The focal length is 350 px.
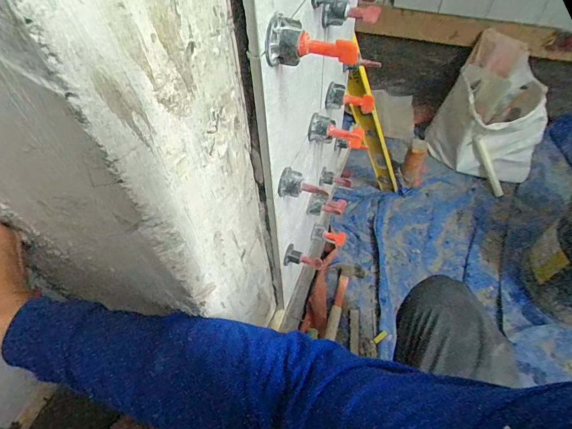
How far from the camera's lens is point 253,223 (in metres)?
0.37

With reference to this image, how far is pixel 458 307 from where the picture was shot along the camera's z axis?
1.848 feet

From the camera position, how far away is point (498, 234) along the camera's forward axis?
1.15 m

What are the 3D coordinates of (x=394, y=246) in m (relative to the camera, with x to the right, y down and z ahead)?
(0.352, 0.105, 1.138)

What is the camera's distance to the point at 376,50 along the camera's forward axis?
1.42 meters

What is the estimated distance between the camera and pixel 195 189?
23.4cm

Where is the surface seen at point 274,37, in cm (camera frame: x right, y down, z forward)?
(-0.8, -11.8, 23.4)

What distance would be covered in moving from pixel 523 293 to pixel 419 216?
37.2cm

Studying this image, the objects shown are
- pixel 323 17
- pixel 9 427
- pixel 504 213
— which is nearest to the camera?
pixel 323 17

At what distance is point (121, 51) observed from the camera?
14.6 centimetres

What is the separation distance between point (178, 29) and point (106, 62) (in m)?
0.05

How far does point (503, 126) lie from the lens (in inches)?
45.56

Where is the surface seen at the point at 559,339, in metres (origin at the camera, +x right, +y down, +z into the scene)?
(0.736, 0.336, 0.944)

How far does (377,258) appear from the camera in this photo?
110.7cm

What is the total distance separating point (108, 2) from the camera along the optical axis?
134 millimetres

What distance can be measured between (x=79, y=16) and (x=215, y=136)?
0.12m

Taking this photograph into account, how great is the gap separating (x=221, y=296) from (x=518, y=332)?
96.3 centimetres

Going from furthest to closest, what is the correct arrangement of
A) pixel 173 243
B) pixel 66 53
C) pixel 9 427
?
pixel 9 427, pixel 173 243, pixel 66 53

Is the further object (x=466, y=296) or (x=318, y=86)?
(x=466, y=296)

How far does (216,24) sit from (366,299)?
939 millimetres

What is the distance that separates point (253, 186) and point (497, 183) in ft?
4.05

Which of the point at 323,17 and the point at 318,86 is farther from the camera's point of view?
the point at 318,86
